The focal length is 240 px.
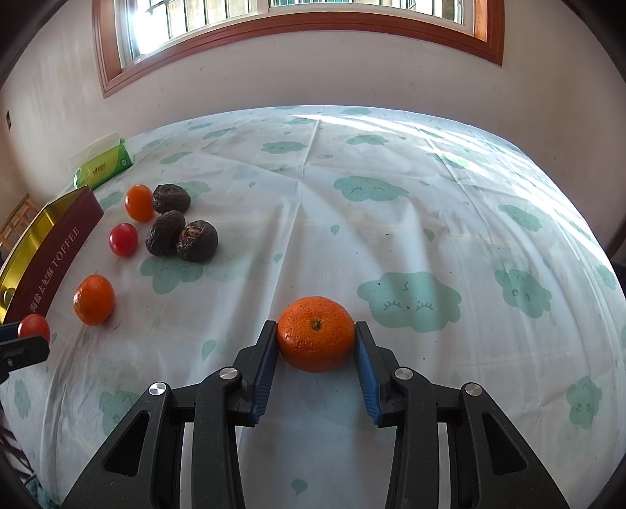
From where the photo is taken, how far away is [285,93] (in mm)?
613

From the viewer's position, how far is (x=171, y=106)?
644 mm

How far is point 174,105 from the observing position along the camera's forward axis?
0.639m

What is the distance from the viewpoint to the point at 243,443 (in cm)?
8.9

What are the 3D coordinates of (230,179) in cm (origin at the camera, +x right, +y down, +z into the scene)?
(-9.3, -9.5, 24.5)

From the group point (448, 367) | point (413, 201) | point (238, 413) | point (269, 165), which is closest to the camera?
point (238, 413)

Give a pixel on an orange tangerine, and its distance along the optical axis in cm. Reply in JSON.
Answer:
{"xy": [315, 333], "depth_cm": 10.1}

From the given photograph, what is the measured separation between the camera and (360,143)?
11.67 inches

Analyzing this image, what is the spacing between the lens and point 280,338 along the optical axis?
107 millimetres

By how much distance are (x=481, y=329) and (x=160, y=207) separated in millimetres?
279

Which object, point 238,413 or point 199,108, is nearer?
point 238,413

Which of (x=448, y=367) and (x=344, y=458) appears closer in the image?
(x=344, y=458)

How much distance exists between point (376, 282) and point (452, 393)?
89 mm

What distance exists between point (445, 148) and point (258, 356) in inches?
14.93

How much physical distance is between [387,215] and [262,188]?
123mm

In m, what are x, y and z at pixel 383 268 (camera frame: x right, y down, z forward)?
(0.046, 0.002, 0.155)

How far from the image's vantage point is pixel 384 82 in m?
0.544

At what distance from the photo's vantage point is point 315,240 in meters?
0.175
